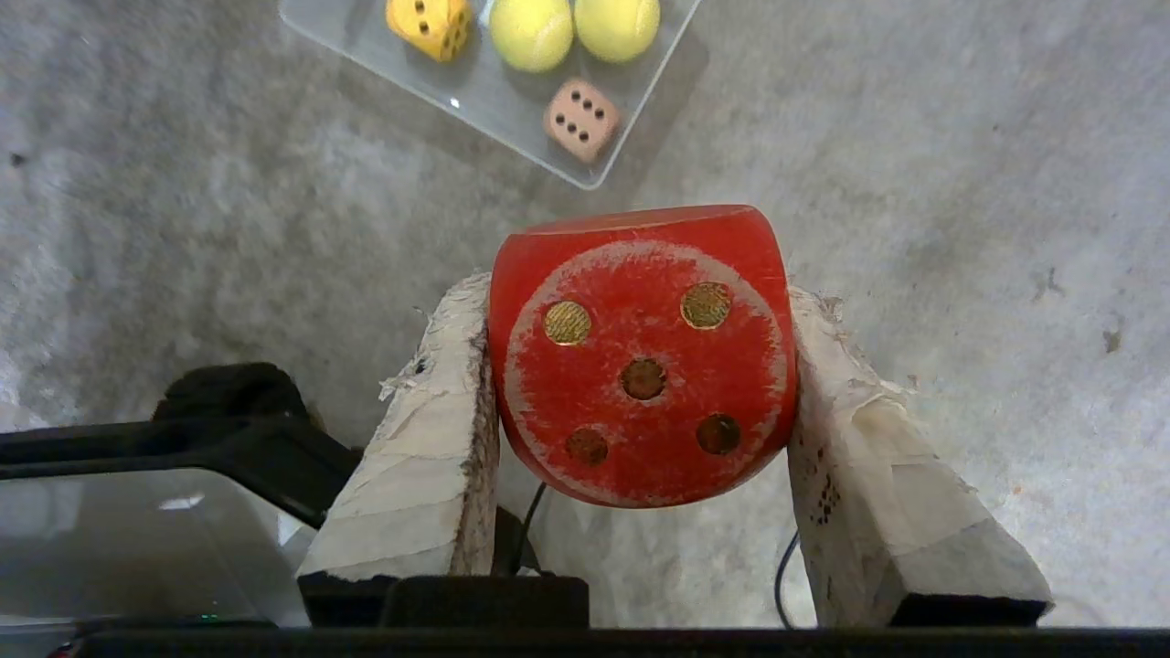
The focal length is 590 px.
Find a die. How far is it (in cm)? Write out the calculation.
Location: (582, 117)
Endpoints: (554, 97), (610, 141)
Apparent span = √((610 - 554)² + (141 - 97)²) = 71 px
Real span ≈ 5.4 cm
Depth = focal length · real span / apparent span = 590 · 5.4 / 71 = 44.9 cm
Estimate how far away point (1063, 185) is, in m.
0.499
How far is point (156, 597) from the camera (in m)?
0.332
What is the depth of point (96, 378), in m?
0.573
